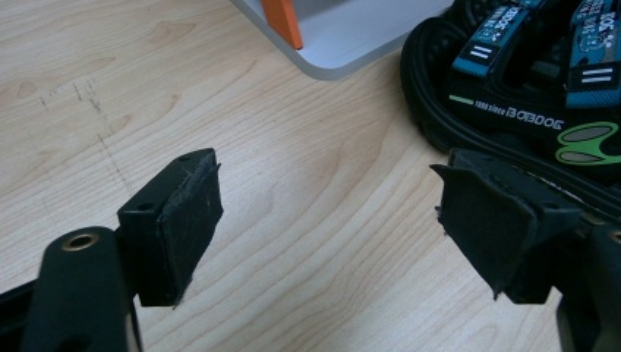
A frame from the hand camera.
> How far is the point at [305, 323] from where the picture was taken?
15.7 cm
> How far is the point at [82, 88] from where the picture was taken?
21.6 cm
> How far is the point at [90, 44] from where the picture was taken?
23.6 cm
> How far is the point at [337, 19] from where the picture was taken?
26.0 cm
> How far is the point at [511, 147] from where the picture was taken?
18.4 cm
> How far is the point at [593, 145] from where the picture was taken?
15.9 cm
